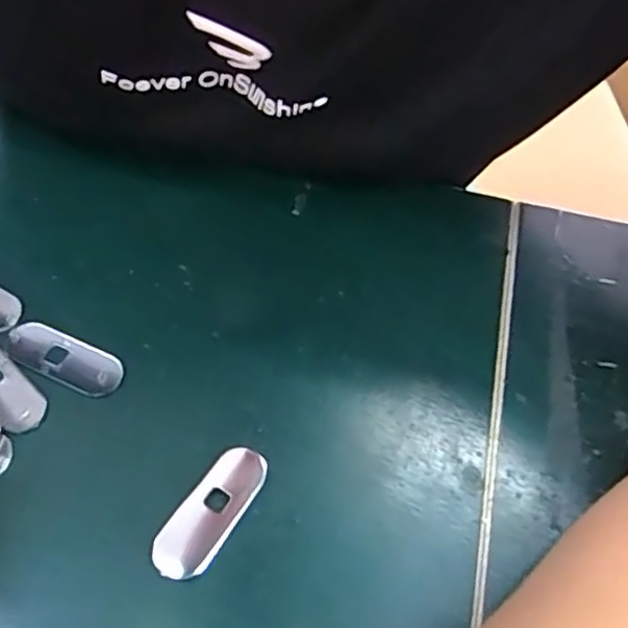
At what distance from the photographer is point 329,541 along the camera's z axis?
223 millimetres

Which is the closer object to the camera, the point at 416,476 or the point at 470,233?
the point at 416,476

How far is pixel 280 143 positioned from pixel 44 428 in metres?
0.157

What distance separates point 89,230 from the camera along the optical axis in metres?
0.288

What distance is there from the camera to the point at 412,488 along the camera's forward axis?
0.234 m

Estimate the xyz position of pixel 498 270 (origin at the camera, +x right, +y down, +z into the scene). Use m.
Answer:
(0.084, -0.020, 0.294)

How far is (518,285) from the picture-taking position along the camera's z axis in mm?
285

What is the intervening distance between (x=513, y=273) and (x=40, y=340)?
8.10 inches

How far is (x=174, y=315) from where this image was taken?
269mm

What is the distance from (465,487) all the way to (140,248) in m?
0.171

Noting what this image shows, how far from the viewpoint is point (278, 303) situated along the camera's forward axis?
27.6cm

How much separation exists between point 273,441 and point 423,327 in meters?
0.085

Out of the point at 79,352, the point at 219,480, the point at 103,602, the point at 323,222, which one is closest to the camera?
the point at 103,602

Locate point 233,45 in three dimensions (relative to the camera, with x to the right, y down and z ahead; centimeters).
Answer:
(-3.0, -10.1, 24.4)

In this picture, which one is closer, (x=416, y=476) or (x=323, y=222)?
(x=416, y=476)

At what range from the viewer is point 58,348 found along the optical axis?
253 mm

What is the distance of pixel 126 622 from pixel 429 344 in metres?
0.158

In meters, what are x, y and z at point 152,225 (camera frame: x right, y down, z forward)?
(-0.074, -0.040, 0.290)

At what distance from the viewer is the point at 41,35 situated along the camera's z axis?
0.830ft

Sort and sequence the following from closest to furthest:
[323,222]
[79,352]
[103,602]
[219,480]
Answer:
[103,602] < [219,480] < [79,352] < [323,222]

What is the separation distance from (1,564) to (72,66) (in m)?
0.194

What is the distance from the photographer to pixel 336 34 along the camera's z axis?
22.9cm

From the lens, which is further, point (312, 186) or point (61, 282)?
point (312, 186)
